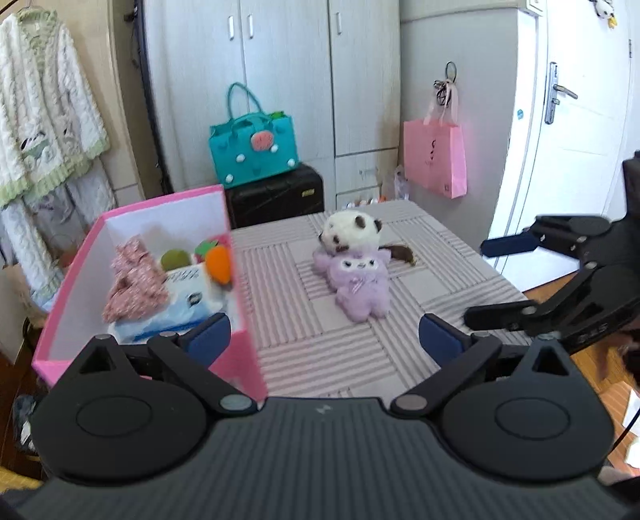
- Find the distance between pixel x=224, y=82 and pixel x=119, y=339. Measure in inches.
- 38.7 in
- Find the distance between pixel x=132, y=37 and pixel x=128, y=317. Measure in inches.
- 52.5 in
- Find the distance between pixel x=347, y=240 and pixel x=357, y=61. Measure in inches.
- 41.0 in
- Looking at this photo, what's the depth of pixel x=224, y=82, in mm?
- 948 mm
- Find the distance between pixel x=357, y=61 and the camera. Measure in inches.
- 42.5 in
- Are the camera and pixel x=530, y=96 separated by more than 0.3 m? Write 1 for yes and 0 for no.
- 1
